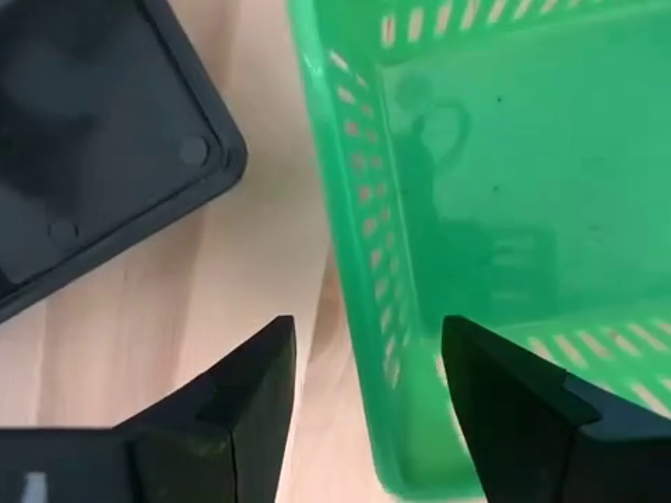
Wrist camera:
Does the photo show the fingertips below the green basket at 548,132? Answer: Yes.
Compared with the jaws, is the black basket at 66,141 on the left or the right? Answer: Left.
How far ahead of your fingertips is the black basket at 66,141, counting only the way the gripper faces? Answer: Approx. 5.5 centimetres.
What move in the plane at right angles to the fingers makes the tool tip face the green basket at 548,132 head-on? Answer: Right: 5.3 centimetres; up: 4.3 centimetres.
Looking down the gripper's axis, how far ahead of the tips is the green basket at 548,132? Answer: Approx. 4.2 centimetres.
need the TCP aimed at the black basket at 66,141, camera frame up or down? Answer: Up.
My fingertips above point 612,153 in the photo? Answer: No.
